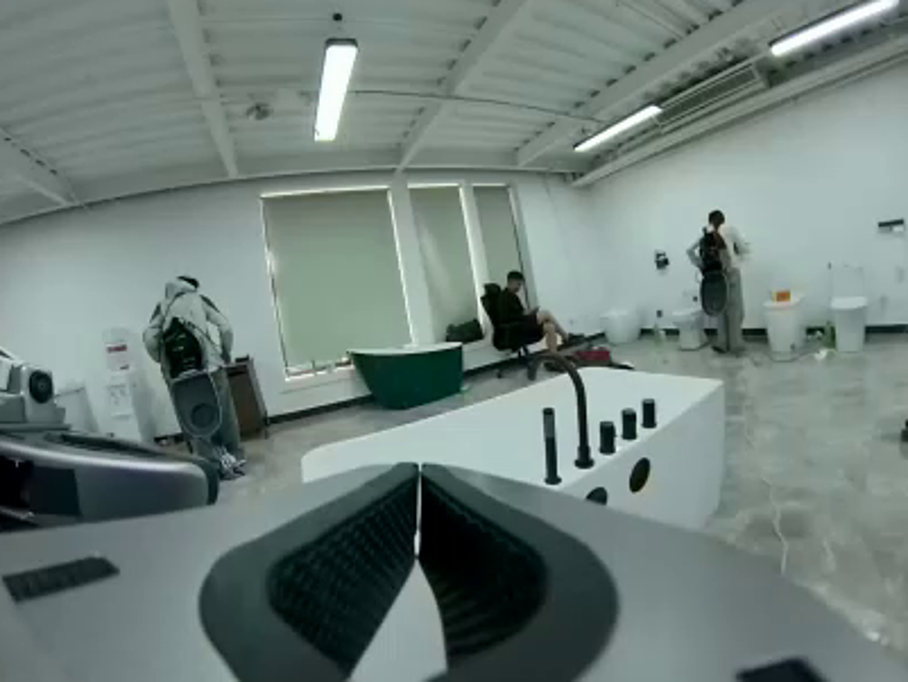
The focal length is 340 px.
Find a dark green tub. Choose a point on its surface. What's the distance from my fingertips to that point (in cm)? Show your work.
Where the fingertips would meet: pixel (393, 453), depth ≈ 10.7 cm
Dark green tub: pixel (404, 368), depth ≈ 338.2 cm
Forward = object depth − fingertip depth = 338.2 − 10.7 = 327.5 cm
Right of the fingertips ≈ -9.5 cm
Down from the fingertips ≈ 70.4 cm
Straight-line distance = √(forward² + right² + down²) = √(327.5² + (-9.5)² + 70.4²) = 335.1 cm
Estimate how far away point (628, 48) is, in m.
2.343
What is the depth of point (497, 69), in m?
2.621
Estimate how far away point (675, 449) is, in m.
0.914
